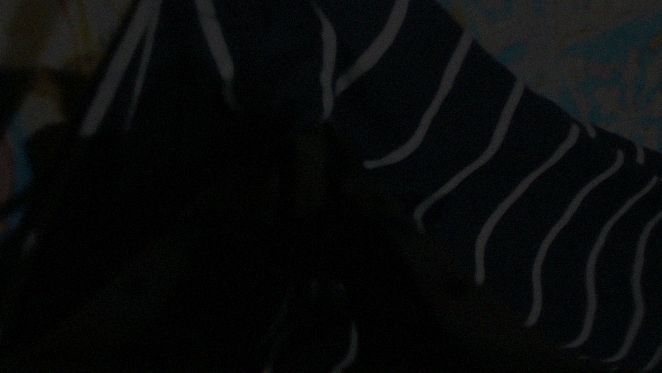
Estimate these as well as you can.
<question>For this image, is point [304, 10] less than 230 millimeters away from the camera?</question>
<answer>yes</answer>
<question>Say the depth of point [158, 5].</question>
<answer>about 82 millimeters</answer>
